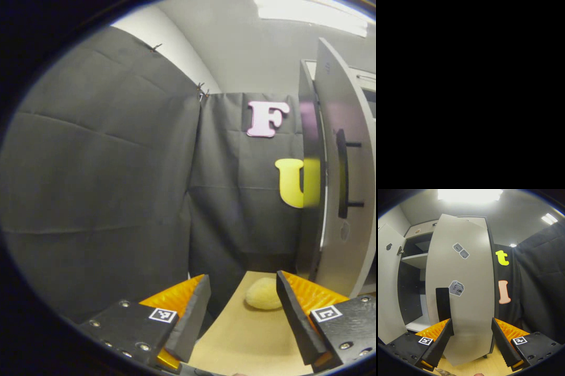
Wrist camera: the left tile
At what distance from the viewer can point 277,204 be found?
68.0 centimetres

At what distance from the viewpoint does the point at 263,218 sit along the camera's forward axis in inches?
27.65

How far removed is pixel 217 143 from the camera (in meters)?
0.861

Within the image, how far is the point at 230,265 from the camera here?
78.5cm

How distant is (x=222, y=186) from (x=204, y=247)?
0.378 metres

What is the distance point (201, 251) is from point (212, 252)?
0.065 meters

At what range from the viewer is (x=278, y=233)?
66.3 centimetres

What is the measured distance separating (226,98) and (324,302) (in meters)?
1.072

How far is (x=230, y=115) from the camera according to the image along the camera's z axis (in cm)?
83.8

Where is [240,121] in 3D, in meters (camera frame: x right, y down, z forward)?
(0.263, -0.415, 0.817)

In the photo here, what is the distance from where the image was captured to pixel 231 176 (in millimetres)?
810

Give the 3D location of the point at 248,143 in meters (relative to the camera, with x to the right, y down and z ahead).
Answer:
(0.303, -0.264, 0.796)

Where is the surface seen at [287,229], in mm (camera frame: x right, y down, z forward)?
(445, 223, 645)

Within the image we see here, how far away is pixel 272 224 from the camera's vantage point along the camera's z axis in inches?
26.84

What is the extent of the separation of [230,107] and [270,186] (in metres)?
0.561

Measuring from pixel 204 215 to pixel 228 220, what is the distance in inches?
5.19

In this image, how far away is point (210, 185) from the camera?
2.787 feet

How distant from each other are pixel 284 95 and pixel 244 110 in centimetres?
28.2
